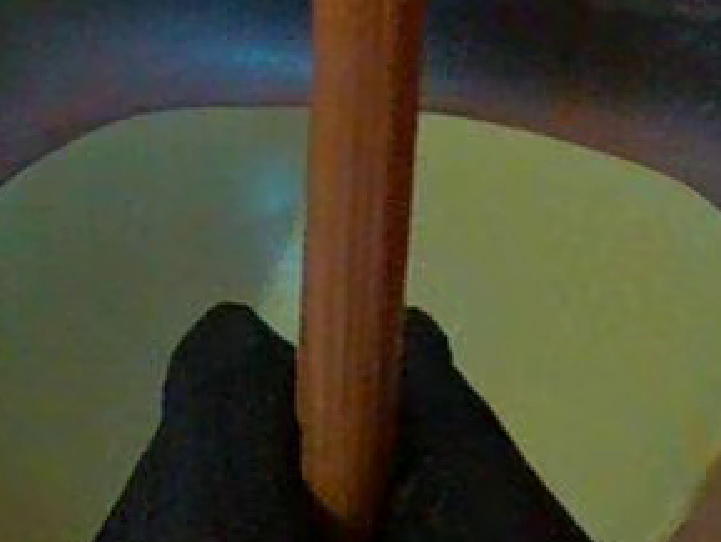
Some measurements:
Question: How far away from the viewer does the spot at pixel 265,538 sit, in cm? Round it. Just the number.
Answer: 6

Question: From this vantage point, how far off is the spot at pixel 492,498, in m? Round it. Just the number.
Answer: 0.07

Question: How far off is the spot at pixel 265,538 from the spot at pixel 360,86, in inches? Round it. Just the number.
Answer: 1

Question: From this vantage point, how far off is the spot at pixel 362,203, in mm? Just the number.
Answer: 65

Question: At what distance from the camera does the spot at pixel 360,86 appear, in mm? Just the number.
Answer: 66

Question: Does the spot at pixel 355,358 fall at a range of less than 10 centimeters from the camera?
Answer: Yes.

